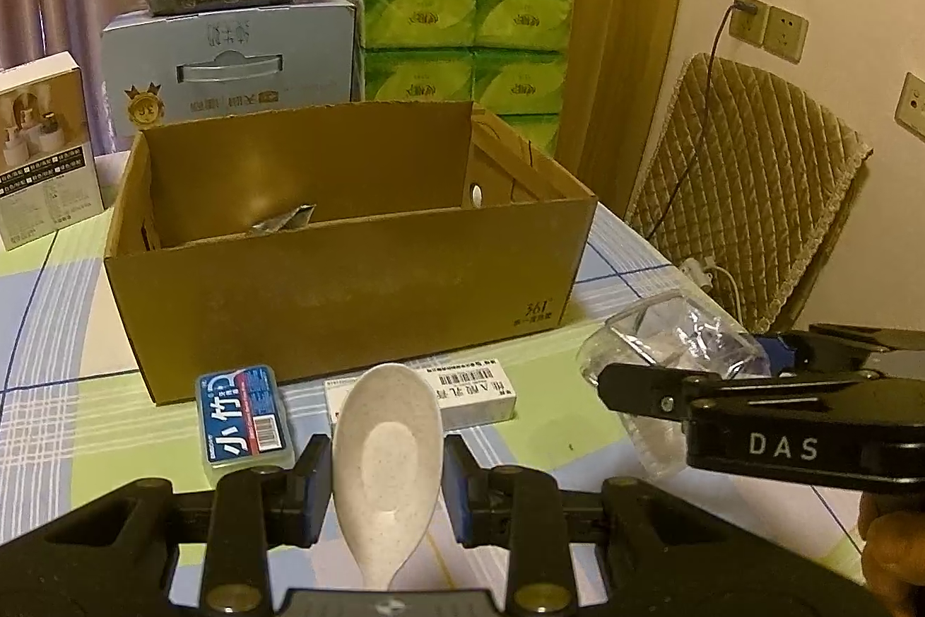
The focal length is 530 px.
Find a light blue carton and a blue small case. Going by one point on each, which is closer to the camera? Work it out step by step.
Light blue carton: at (232, 66), depth: about 48.8 cm
Blue small case: at (247, 420), depth: about 31.4 cm
Compare the depths: 31.4 < 48.8
Answer: blue small case
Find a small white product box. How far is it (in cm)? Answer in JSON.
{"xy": [34, 151], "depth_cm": 44.8}
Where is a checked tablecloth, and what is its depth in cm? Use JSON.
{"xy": [6, 363], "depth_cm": 36.5}
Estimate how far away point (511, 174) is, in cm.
46.0
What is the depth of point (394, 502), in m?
0.14
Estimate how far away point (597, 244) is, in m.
0.55
